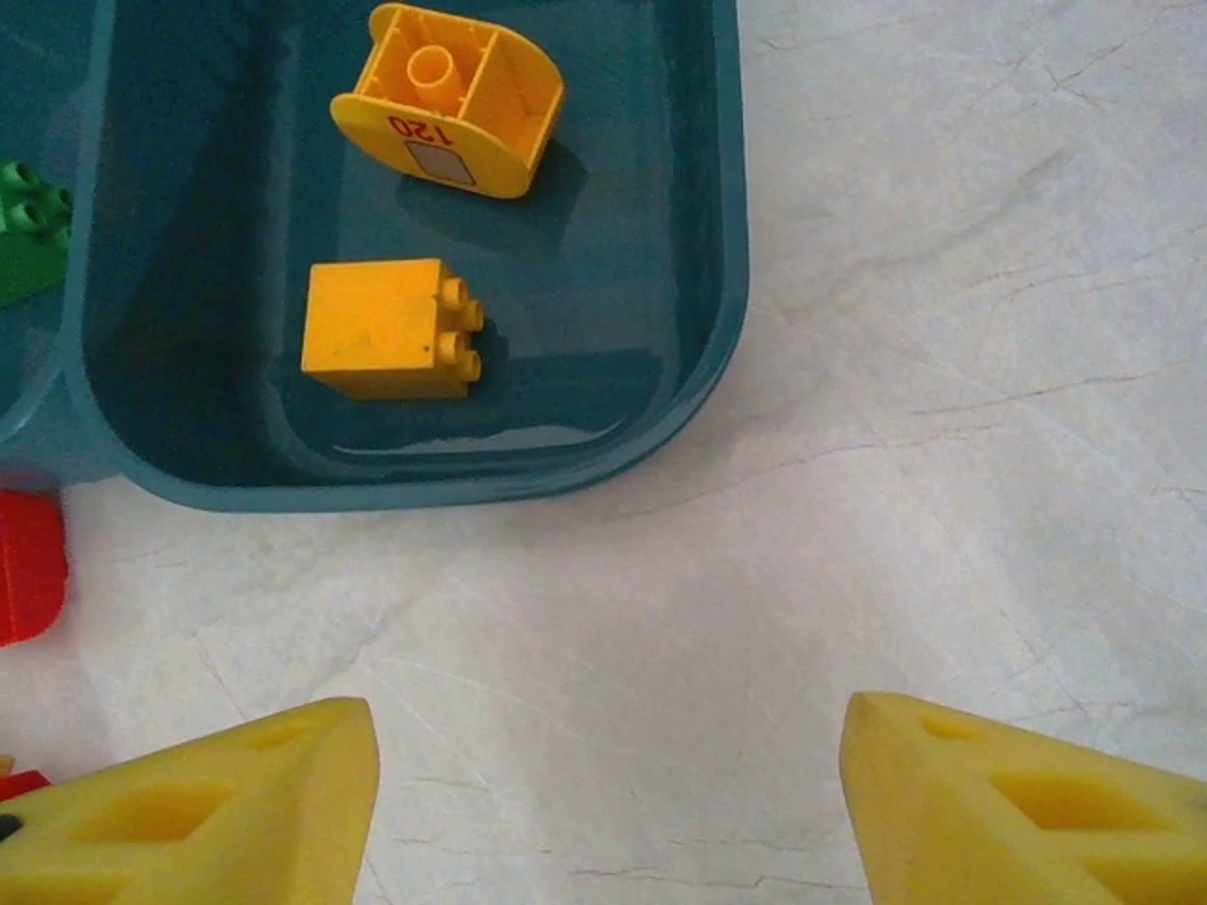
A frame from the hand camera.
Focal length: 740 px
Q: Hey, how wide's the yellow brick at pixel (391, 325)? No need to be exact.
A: 5 cm.
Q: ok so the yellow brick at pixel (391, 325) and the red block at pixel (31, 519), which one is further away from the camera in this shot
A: The red block.
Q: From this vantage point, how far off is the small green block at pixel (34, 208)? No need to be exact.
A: 24 cm.
